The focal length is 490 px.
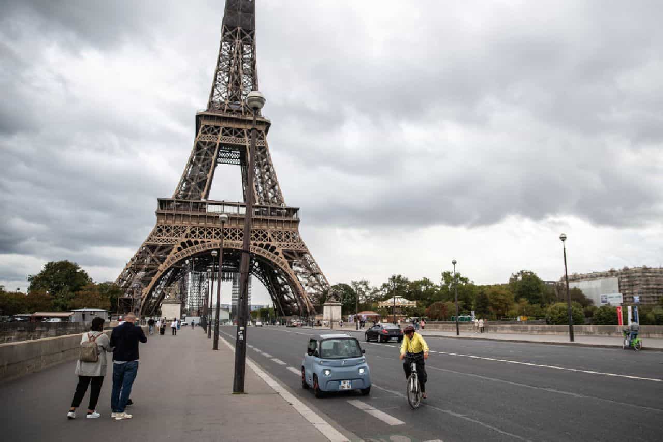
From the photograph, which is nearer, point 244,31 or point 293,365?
point 293,365

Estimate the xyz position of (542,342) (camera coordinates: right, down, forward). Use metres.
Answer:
(12.54, 7.23, 29.41)

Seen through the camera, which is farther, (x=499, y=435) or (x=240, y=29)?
(x=240, y=29)

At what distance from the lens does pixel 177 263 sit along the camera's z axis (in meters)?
62.5

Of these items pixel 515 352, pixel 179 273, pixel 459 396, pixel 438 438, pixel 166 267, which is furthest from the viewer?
pixel 179 273

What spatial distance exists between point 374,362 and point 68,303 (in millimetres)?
73352

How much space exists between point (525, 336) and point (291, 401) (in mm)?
31492

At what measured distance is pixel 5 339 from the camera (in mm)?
25906

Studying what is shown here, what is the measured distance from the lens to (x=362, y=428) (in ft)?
26.5

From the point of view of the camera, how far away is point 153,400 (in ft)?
34.1

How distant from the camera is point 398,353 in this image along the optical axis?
24094 mm

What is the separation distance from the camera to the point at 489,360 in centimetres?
1906

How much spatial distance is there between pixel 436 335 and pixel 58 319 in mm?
44072

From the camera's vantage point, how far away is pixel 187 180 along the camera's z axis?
66.2m

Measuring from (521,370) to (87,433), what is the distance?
12604mm

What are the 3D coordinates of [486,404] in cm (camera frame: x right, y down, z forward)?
(310, 370, 991)

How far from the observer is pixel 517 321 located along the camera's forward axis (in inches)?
3100

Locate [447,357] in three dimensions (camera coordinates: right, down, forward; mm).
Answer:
(4776, 5652, 20375)

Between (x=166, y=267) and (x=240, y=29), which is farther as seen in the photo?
(x=240, y=29)

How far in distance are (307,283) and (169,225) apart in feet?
62.7

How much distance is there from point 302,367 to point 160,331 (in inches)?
1316

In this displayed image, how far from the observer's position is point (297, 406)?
31.0 ft

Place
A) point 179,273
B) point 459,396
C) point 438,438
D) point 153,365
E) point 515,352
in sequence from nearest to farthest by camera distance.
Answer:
point 438,438
point 459,396
point 153,365
point 515,352
point 179,273
